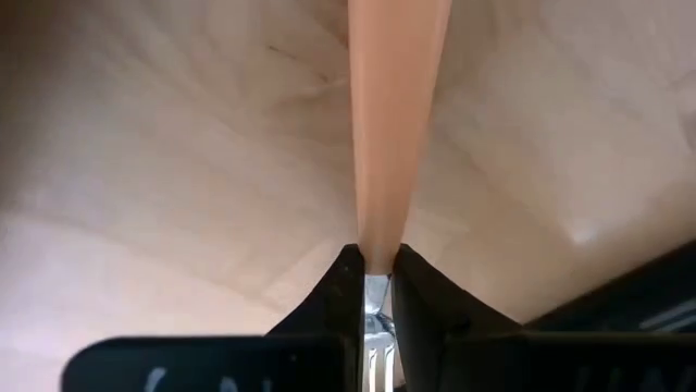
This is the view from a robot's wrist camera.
Need depth of the fork @ 392,120 from the camera. Answer in centimeters. Answer: 7.4 cm
is point 37,331 nearer to camera compared to point 402,266 Answer: no
Distance of point 464,196 from the lens (centimeters)? Answer: 11.1 cm
Camera distance of point 97,122 (centimeters)? Answer: 8.7 cm
How far is point 563,174 from me, looking through this camera (centimeters)? Answer: 10.8 cm
How far from the camera would you say point 284,326 is (centimeters)? Answer: 6.0 cm
How distant is point 402,266 from the fork @ 392,120 (centimeters)? Answer: 3.5 cm
